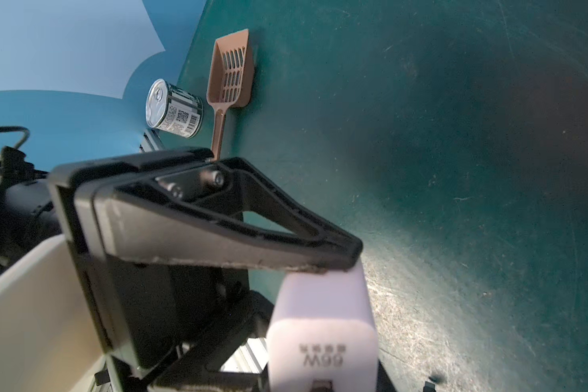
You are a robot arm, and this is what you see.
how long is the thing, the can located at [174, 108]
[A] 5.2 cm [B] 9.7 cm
B
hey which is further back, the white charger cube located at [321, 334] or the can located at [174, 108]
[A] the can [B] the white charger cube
A
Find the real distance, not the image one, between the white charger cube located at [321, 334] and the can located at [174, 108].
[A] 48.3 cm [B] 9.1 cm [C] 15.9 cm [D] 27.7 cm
A
